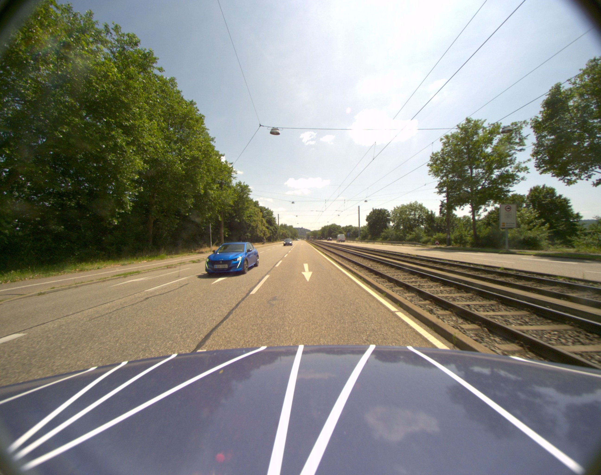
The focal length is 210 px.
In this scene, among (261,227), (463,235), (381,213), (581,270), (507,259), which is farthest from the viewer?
(381,213)

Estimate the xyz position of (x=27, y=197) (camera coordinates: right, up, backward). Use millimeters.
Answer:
(-17940, 2742, -13779)

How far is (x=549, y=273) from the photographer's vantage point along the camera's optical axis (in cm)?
893

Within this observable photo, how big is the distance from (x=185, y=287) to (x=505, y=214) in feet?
91.7

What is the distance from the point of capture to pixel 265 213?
2649 inches

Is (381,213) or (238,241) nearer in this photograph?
(238,241)

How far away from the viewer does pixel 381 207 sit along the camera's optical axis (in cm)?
6368

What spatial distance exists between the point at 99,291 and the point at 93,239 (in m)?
15.5

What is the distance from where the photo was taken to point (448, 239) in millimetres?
34174

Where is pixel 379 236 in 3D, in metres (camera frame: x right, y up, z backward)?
(22.08, 0.82, -60.20)

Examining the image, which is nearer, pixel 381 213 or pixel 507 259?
pixel 507 259

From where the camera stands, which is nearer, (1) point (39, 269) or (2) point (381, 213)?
(1) point (39, 269)

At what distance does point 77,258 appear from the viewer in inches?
579

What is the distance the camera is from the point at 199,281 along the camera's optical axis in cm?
885

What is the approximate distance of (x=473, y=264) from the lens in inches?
448

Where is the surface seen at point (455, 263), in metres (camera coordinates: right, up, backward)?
(8.49, -1.28, -11.68)

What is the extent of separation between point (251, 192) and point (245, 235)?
1245 centimetres

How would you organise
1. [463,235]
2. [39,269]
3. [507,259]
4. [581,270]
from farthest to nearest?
1. [463,235]
2. [507,259]
3. [39,269]
4. [581,270]

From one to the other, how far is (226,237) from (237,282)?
109ft

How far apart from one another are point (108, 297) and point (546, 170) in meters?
32.8

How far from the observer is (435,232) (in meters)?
42.8

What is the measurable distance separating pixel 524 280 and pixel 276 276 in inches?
350

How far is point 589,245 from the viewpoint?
19.3m
